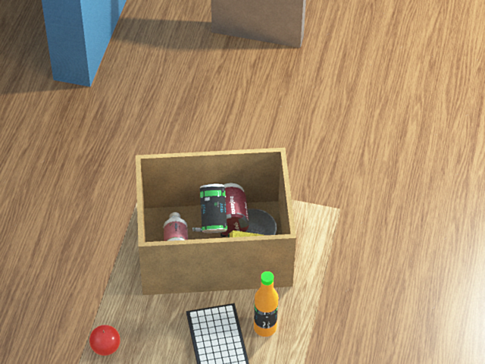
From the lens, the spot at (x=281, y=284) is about 12 feet away.
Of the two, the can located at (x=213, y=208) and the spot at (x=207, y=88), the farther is the spot at (x=207, y=88).
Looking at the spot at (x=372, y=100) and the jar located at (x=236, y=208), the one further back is the spot at (x=372, y=100).
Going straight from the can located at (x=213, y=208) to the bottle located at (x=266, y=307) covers 1 foot.
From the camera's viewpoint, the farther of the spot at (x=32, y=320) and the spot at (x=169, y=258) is the spot at (x=32, y=320).
